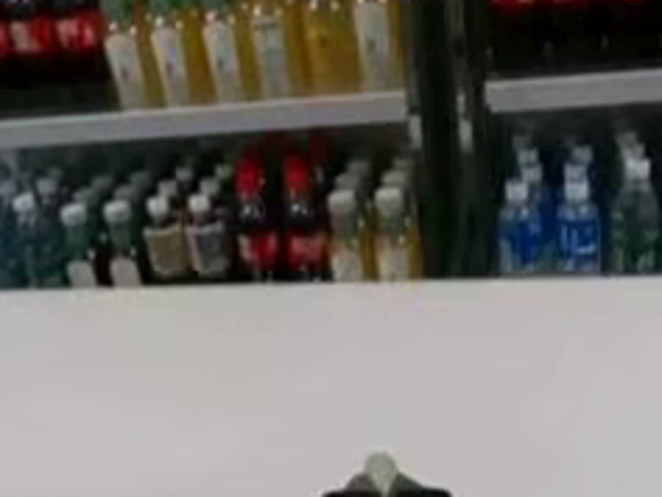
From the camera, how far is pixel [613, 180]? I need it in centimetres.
Roughly 132.0 centimetres
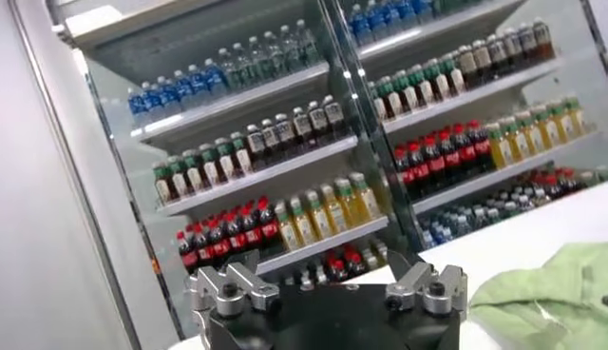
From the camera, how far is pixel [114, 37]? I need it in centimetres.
Roughly 117.1 centimetres
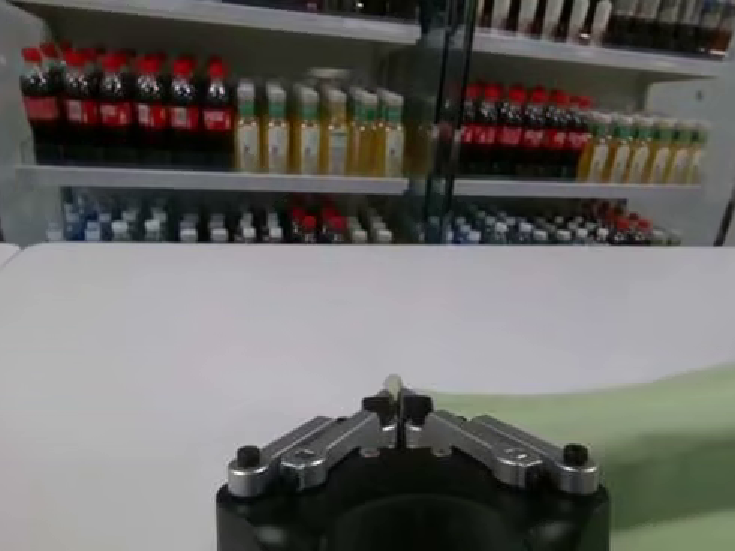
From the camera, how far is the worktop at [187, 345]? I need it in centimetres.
Roughly 36.1 centimetres
